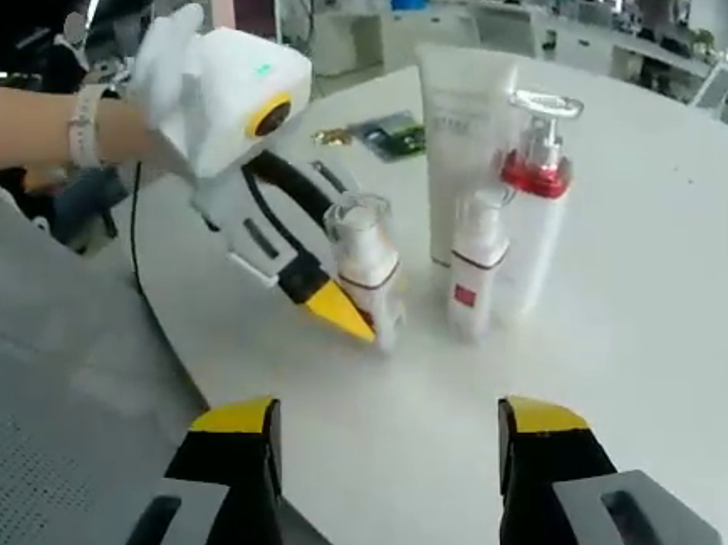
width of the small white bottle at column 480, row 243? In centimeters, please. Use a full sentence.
The small white bottle at column 480, row 243 has a width of 2.7 cm.
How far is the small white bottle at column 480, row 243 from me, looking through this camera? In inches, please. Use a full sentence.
The z-distance from the camera to the small white bottle at column 480, row 243 is 7.4 in.
